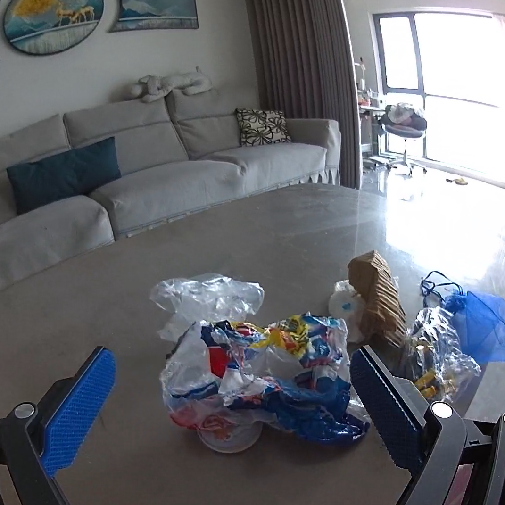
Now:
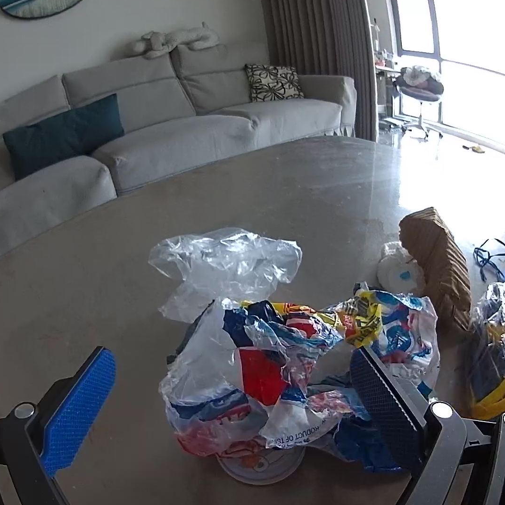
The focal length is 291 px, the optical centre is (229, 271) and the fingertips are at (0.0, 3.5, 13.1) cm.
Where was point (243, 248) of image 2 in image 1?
[219, 288]
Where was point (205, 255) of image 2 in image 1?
[192, 293]
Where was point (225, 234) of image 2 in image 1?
[206, 278]
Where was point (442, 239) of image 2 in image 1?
[375, 277]
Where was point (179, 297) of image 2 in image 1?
[172, 324]
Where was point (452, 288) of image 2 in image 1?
[378, 313]
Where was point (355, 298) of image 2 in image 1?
[287, 319]
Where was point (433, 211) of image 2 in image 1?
[372, 255]
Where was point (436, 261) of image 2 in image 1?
[371, 294]
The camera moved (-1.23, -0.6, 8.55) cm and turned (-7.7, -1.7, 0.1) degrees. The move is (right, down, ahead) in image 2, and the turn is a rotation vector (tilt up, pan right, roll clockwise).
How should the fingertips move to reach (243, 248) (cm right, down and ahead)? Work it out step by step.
Same point in image 1: (219, 288)
Lens distortion: small
Without the rotation = (219, 288) rotated by (7.7, 1.7, -0.1) degrees = (228, 249)
Shift in x = 228 - 243 = -15 px
Pixels from centre = 228 - 229 = -1 px
Depth = (focal length · move right - pixels from centre · move ahead) / shift = (291 · (-1.23) - (-1) · 8.55) / (-15) = (-357.93 - (-8.55)) / (-15) = -349.38 / (-15) = 23.3 cm
Right of the camera = (x - centre x) · depth / focal length = (243 - 229) · 23.3 / 291 = 1.1 cm
Down from the camera = (y - centre y) · depth / focal length = (248 - 271) · 23.3 / 291 = -1.8 cm
Offset = (right, down, depth) - fingertips = (1.1, -1.8, 23.3) - (0.0, 3.5, 13.1) = (1.1, -5.3, 10.2) cm
If I closed now, would that point be between the fingertips? no
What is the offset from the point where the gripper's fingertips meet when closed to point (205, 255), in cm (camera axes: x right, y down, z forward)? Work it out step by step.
Same point in image 1: (192, 293)
Lens distortion: small
Without the rotation = (192, 293) rotated by (7.7, 1.7, -0.1) degrees = (201, 254)
Shift in x = 201 - 205 = -4 px, too small to triangulate
Depth by eye ≈ 21.5 cm
Right of the camera = (x - centre x) · depth / focal length = (205 - 229) · 21.5 / 291 = -1.8 cm
Down from the camera = (y - centre y) · depth / focal length = (255 - 271) · 21.5 / 291 = -1.2 cm
Offset = (right, down, depth) - fingertips = (-1.8, -1.2, 21.5) - (0.0, 3.5, 13.1) = (-1.8, -4.7, 8.4) cm
If I closed now, would that point be between the fingertips? no
